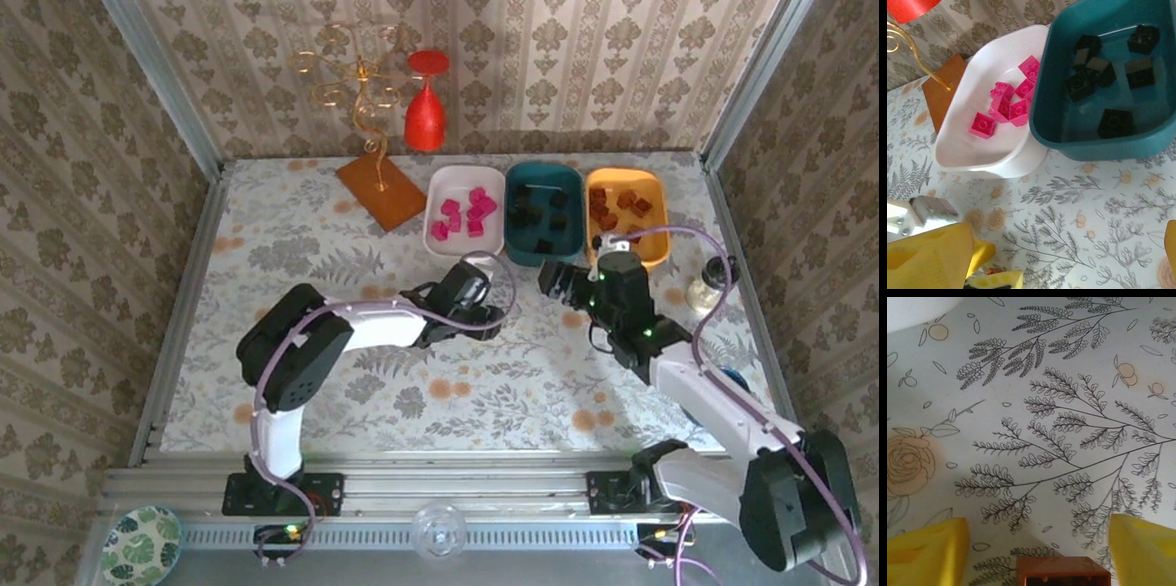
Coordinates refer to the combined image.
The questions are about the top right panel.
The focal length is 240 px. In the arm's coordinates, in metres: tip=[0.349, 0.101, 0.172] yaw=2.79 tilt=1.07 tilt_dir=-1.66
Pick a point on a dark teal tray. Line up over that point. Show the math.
Dark teal tray: at (1113, 141)
Spot straight below the gripper: (1142, 267)
Error right in the image: about 0.004 m
Error up in the image: about 0.095 m
Image right, in the arm's axes = (cos(yaw), sin(yaw)) = (cos(2.79), sin(2.79)) = (-0.939, 0.344)
Image up, in the arm's axes = (-sin(yaw), cos(yaw)) = (-0.344, -0.939)
Move = error right * image right + error up * image up = 0.004 * (-0.939, 0.344) + 0.095 * (-0.344, -0.939) = (-0.036, -0.088) m
New position = tip + move = (0.349, 0.101) + (-0.036, -0.088) = (0.313, 0.013) m
Distance to move = sqrt((-0.036)^2 + (-0.088)^2) = 0.095 m
Lined up to begin with (within 0.02 m)? 0.095 >= 0.02, so no
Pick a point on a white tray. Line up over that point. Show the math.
White tray: at (980, 151)
Spot straight below the gripper: (1142, 267)
Error right in the image: about -0.221 m
Error up in the image: about 0.178 m
Image right, in the arm's axes = (cos(yaw), sin(yaw)) = (cos(2.79), sin(2.79)) = (-0.939, 0.344)
Image up, in the arm's axes = (-sin(yaw), cos(yaw)) = (-0.344, -0.939)
Move = error right * image right + error up * image up = -0.221 * (-0.939, 0.344) + 0.178 * (-0.344, -0.939) = (0.146, -0.243) m
New position = tip + move = (0.349, 0.101) + (0.146, -0.243) = (0.495, -0.142) m
Distance to move = sqrt(0.146^2 + (-0.243)^2) = 0.283 m
Lined up to begin with (within 0.02 m)? 0.283 >= 0.02, so no
